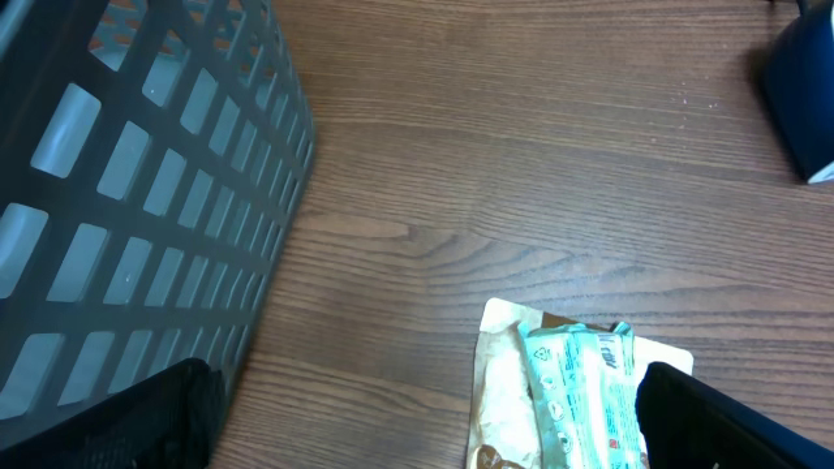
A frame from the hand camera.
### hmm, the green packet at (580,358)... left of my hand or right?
right

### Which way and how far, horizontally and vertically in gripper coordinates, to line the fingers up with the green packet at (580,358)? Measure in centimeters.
right: 10.9; down: 12.8

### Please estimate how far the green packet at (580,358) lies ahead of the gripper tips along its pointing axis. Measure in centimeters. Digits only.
14.8

